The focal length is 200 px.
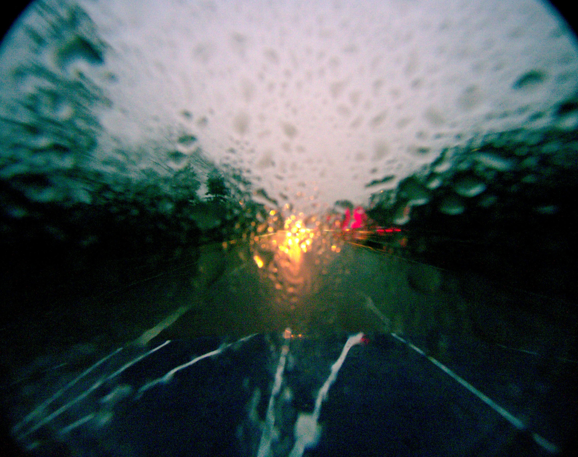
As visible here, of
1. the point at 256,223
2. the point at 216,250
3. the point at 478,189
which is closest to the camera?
the point at 216,250

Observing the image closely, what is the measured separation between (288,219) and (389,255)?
379 inches

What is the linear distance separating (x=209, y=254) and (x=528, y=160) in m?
34.5

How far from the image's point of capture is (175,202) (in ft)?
86.2

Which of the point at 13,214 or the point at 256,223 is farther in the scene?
the point at 256,223

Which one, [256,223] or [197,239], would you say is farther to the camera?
[256,223]

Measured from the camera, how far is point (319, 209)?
22.2 m

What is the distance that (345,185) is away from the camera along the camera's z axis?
21.3 m

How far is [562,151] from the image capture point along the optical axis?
1939 cm

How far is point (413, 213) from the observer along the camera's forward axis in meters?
41.8

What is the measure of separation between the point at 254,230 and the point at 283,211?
61403 mm

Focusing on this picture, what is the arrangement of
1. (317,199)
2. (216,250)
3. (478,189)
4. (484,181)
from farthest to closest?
(478,189) > (484,181) > (317,199) > (216,250)

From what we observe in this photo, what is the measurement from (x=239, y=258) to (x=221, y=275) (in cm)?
497

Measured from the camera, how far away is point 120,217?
3752 cm

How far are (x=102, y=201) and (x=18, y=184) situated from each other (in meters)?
39.0

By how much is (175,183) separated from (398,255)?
26564 mm

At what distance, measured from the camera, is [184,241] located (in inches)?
1073

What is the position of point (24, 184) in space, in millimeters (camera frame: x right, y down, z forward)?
(-9919, -1724, 7569)

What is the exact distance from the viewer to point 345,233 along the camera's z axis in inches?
1030

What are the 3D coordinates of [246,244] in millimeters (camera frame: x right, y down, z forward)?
(-5392, 1739, 25050)

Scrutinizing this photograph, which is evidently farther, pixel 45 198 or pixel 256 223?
pixel 256 223

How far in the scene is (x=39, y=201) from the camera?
24.8 feet

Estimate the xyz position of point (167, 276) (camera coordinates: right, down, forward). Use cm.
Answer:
(-526, 193, 869)
